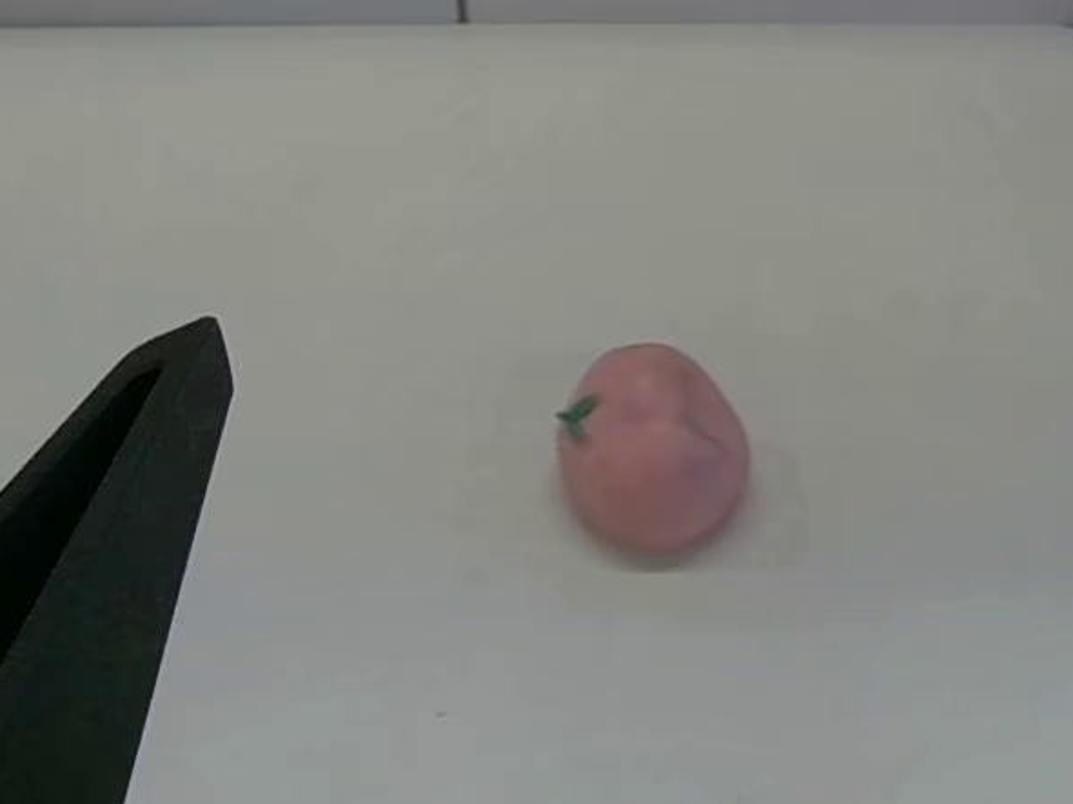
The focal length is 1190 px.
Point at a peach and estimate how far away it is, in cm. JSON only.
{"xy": [656, 447], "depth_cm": 43.9}
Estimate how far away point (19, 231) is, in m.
0.639
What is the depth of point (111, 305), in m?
0.589
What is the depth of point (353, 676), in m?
0.427
